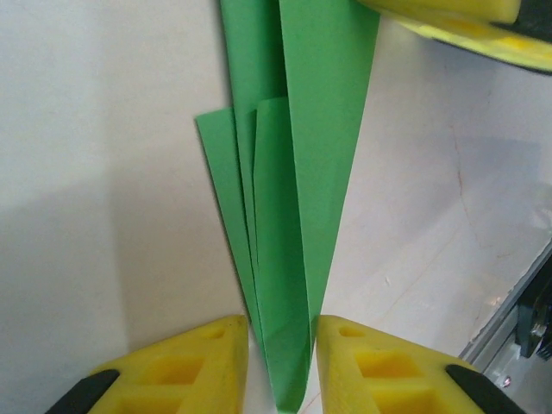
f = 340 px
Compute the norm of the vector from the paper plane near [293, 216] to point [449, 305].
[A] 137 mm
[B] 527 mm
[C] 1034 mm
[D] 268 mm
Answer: [A] 137 mm
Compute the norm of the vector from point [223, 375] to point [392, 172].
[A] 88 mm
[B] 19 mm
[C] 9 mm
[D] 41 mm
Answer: [A] 88 mm
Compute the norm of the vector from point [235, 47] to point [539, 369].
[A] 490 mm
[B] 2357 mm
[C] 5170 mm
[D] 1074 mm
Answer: [A] 490 mm
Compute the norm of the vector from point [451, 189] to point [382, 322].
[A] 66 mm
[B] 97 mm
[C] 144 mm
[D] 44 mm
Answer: [A] 66 mm
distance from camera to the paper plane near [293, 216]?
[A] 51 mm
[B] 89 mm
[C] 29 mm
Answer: [B] 89 mm
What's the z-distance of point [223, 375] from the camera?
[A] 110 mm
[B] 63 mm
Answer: [B] 63 mm
